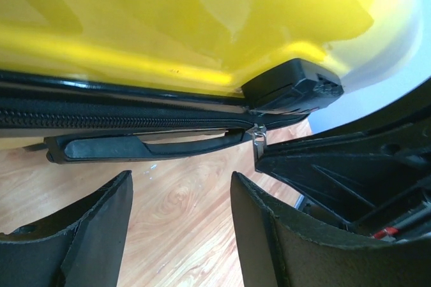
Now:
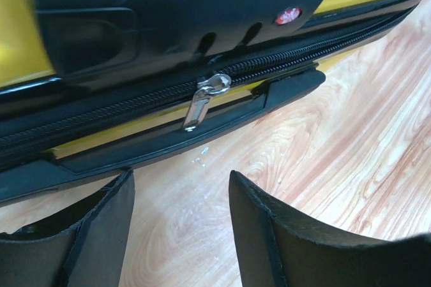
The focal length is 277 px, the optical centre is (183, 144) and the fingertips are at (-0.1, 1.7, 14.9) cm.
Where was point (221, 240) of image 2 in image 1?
[151, 242]
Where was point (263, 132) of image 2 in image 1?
[192, 165]
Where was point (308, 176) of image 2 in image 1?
[211, 206]
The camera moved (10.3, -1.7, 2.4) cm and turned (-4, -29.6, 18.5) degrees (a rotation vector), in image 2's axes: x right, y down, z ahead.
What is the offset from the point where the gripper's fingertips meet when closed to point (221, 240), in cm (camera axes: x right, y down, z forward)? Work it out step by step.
Same point in image 1: (151, 242)
Lens distortion: small
Without the rotation = (151, 242) rotated by (4, 29.6, -18.5) degrees = (331, 211)
Shift in x = 331 − 221 = 110 px
Pixels from centre = 331 − 183 = 148 px
Depth = (focal length × move right − pixels from centre × move ahead) / shift = (277 × 10.3 − 148 × 2.4) / 110 = (2853.1 − 355.2) / 110 = 2497.9 / 110 = 22.7 cm
Right of the camera = (x − centre x) × depth / focal length = (221 − 183) × 22.7 / 277 = 3.1 cm
Down from the camera = (y − centre y) × depth / focal length = (240 − 144) × 22.7 / 277 = 7.9 cm
From the fingertips = (right, down, depth) − fingertips = (3.1, 7.9, 22.7) − (-0.1, 1.7, 14.9) = (3.2, 6.2, 7.8) cm
Between the fingers? no
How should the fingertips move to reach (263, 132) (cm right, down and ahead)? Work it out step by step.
Same point in image 1: (192, 165)
Lens distortion: small
Without the rotation = (192, 165) rotated by (4, 29.6, -18.5) degrees = (354, 117)
Shift in x = 354 − 263 = 91 px
Pixels from centre = 354 − 183 = 171 px
Depth = (focal length × move right − pixels from centre × move ahead) / shift = (277 × 10.3 − 171 × 2.4) / 91 = (2853.1 − 410.4) / 91 = 2442.7 / 91 = 26.8 cm
Right of the camera = (x − centre x) × depth / focal length = (263 − 183) × 26.8 / 277 = 7.7 cm
Down from the camera = (y − centre y) × depth / focal length = (132 − 144) × 26.8 / 277 = -1.2 cm
From the fingertips = (right, down, depth) − fingertips = (7.7, -1.2, 26.8) − (-0.1, 1.7, 14.9) = (7.8, -2.9, 11.9) cm
Between the fingers? no
